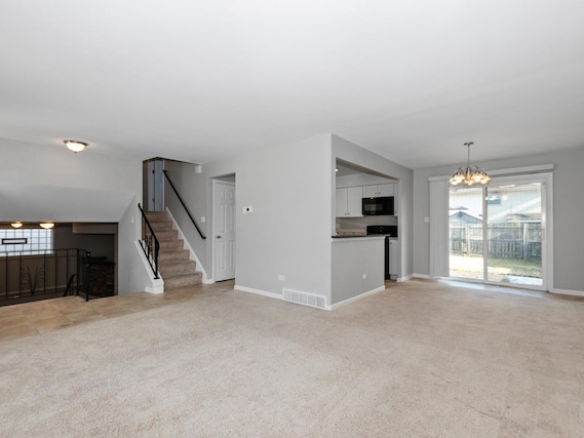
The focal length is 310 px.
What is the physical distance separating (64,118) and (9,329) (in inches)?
102

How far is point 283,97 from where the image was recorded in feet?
10.8

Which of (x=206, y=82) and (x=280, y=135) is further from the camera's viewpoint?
(x=280, y=135)

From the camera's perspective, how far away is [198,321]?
397 centimetres

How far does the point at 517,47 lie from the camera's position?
94.0 inches

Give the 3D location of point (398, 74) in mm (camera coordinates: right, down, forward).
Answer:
(947, -1286, 2807)

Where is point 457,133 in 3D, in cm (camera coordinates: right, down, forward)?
(241, -124, 463)

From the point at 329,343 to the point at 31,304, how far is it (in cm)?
461

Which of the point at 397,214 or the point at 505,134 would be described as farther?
the point at 397,214

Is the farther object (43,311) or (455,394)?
(43,311)

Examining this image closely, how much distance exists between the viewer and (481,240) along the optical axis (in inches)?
261

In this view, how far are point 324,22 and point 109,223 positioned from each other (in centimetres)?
693

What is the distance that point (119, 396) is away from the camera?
226 centimetres

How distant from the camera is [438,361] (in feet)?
9.45

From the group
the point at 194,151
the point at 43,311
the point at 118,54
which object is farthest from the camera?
the point at 194,151

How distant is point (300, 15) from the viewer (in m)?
2.02

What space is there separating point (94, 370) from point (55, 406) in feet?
1.72

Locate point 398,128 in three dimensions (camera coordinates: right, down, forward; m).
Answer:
(1.48, -1.25, 4.38)

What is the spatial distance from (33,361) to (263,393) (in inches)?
86.1

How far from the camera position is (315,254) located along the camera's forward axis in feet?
15.6

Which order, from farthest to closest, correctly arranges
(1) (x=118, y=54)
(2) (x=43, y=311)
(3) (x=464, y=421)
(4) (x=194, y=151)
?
(4) (x=194, y=151), (2) (x=43, y=311), (1) (x=118, y=54), (3) (x=464, y=421)

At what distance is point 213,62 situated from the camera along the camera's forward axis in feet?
8.41

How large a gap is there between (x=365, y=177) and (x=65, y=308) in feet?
20.6
